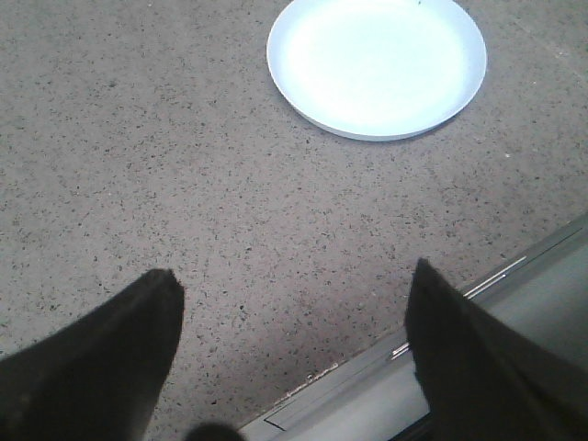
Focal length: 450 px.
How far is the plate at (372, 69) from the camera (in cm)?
36.9
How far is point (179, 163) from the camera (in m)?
0.356
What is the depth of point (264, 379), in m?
0.280
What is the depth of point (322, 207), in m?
0.335
